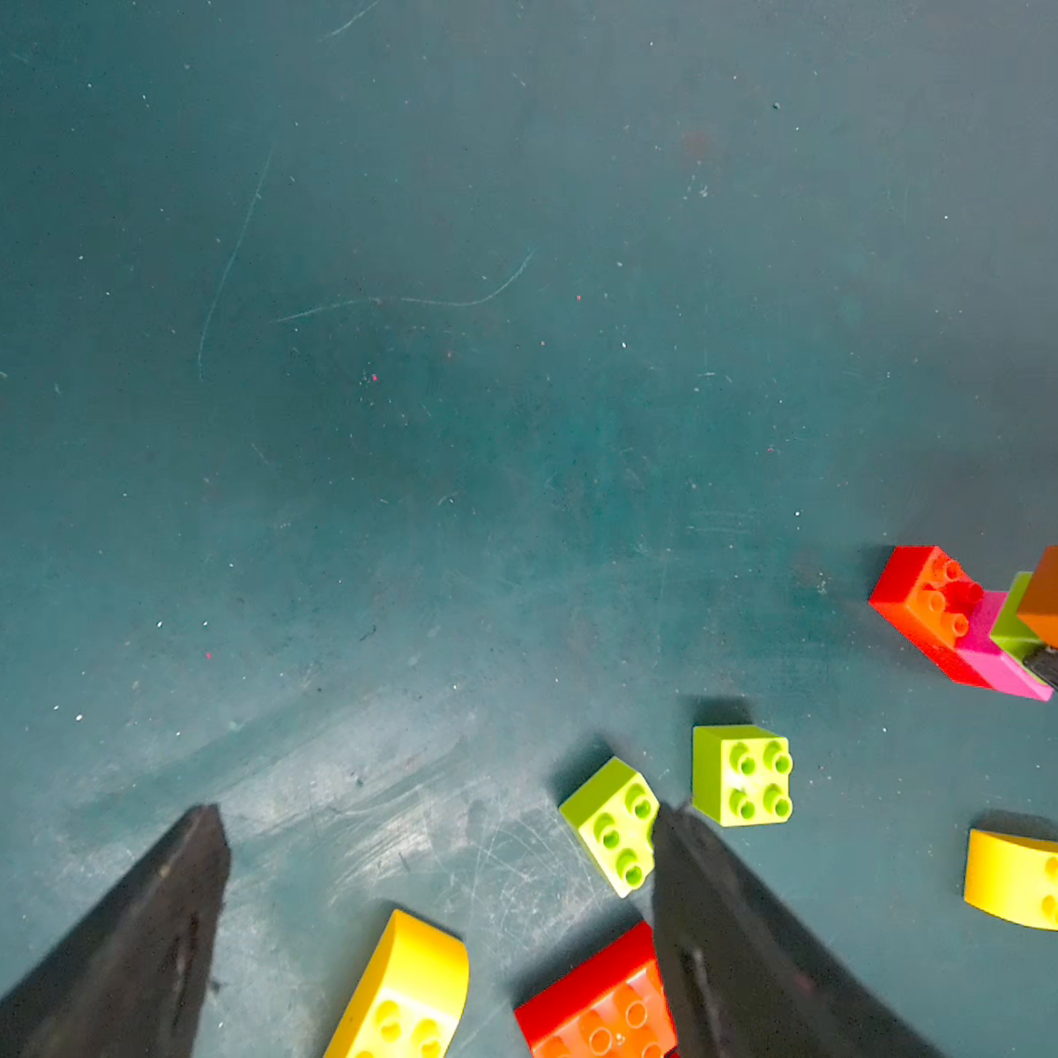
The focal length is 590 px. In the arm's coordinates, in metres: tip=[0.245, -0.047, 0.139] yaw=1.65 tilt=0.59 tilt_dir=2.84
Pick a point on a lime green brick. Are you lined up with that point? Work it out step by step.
Lime green brick: pixel (608, 809)
Where the gripper would land: (361, 685)
Error right in the image ≈ 0.093 m
Error up in the image ≈ -0.046 m
Image right, in the arm's axes = (cos(yaw), sin(yaw)) = (cos(1.65), sin(1.65)) = (-0.079, 0.997)
Image up, in the arm's axes = (-sin(yaw), cos(yaw)) = (-0.997, -0.079)
Move = error right × image right + error up × image up = 0.093 × (-0.079, 0.997) + (-0.046) × (-0.997, -0.079) = (0.039, 0.096) m
Target = tip + move = (0.245, -0.047) + (0.039, 0.096) = (0.284, 0.049) m
Length of the move = √(0.039² + 0.096²) = 0.104 m
Lined up (within 0.02 m)? 0.104 ≥ 0.02, so no
